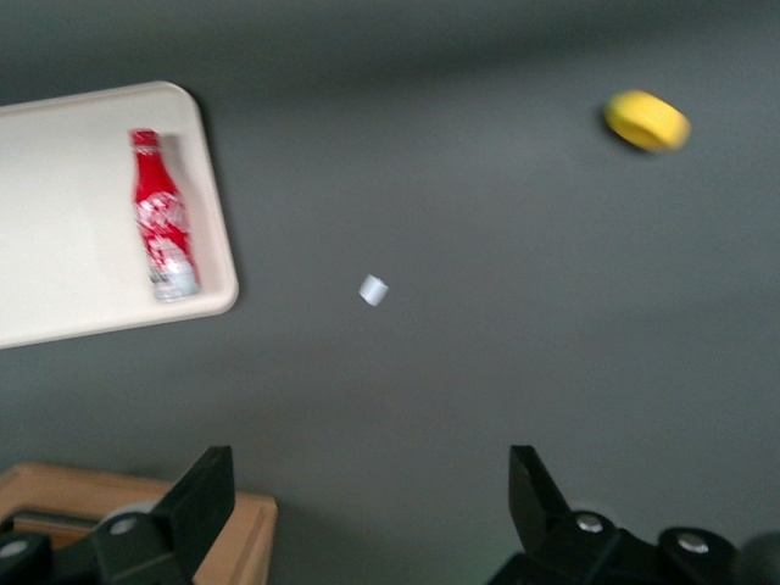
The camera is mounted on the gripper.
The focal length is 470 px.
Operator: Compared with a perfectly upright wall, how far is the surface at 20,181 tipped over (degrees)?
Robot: 90
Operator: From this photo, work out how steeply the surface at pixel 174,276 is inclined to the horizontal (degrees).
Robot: 32
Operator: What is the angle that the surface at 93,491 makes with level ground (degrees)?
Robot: 90
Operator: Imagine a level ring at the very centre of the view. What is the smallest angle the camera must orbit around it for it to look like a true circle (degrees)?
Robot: 10
